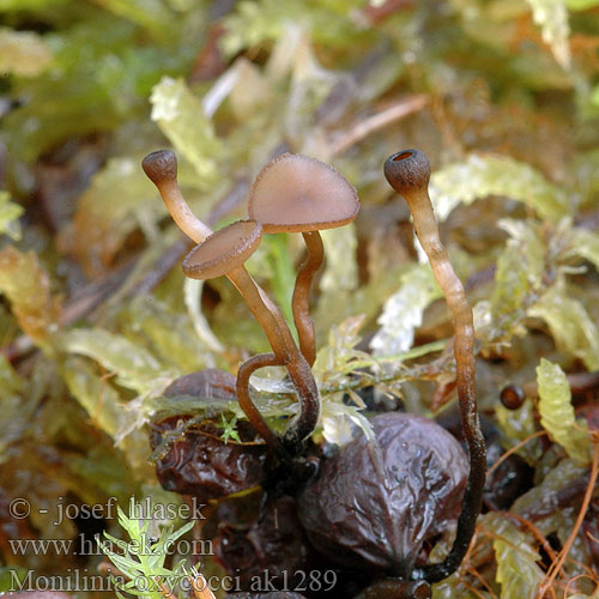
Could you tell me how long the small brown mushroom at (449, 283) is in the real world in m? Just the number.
0.022
